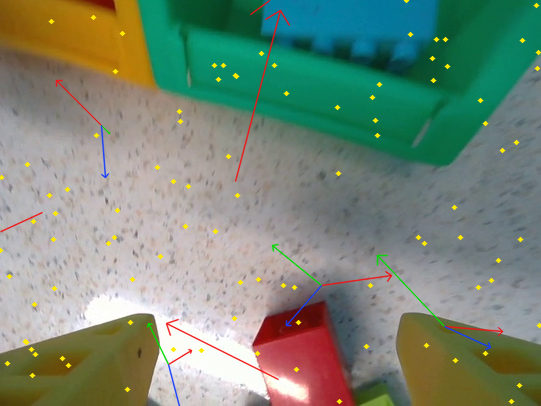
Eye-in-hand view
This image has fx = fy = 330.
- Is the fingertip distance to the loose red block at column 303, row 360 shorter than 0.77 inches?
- no
